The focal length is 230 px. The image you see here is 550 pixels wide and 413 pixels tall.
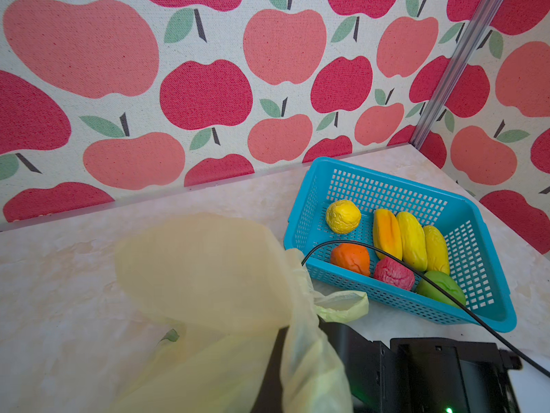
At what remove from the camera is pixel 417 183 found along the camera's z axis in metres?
0.484

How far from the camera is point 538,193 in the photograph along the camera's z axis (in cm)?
53.5

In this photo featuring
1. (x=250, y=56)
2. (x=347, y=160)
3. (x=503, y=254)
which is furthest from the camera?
(x=347, y=160)

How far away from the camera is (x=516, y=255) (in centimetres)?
50.2

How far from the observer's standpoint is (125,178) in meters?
0.546

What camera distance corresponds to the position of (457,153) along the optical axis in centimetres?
70.0

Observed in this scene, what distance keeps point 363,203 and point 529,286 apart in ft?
1.241

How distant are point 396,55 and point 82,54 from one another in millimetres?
668

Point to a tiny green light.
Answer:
(448, 410)

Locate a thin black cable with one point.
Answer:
[431,283]

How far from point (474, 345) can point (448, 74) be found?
2.552ft

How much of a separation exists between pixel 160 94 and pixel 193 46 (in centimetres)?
10.4

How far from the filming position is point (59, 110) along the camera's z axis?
1.386 ft

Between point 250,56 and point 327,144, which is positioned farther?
point 327,144

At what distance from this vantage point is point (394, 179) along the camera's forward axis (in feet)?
1.602

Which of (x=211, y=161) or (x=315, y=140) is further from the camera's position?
(x=315, y=140)

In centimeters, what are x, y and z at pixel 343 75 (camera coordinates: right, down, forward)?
(17.6, -30.9, 56.6)

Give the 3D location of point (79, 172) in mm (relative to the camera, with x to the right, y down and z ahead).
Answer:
(-398, -65, 504)

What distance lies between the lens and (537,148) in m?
0.517
